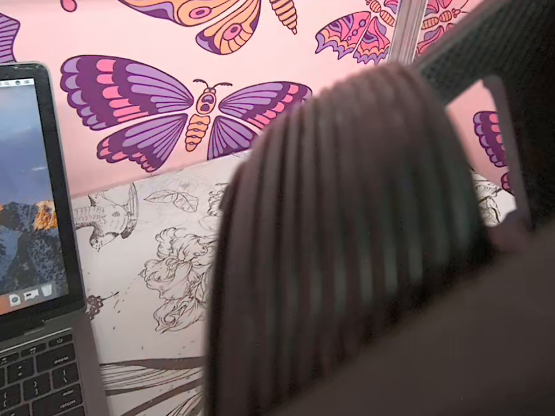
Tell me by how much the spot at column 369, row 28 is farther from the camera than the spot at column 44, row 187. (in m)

approximately 0.334 m

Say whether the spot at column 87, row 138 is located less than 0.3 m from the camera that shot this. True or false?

false

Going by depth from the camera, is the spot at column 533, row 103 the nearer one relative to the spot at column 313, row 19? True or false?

true

